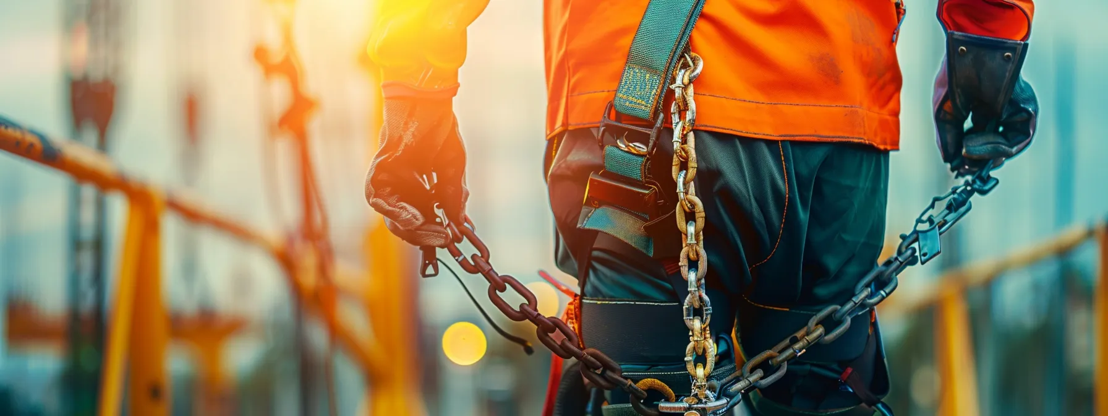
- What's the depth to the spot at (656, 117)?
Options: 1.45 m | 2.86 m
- 1.45 m
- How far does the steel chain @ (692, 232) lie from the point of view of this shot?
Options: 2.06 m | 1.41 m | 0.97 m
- 1.41 m
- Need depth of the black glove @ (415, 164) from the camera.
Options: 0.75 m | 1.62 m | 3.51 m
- 1.62 m
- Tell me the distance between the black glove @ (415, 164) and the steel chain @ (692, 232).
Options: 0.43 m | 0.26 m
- 0.43 m
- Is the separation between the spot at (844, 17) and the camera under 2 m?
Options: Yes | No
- Yes
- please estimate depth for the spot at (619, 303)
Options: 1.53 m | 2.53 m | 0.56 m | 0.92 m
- 1.53 m
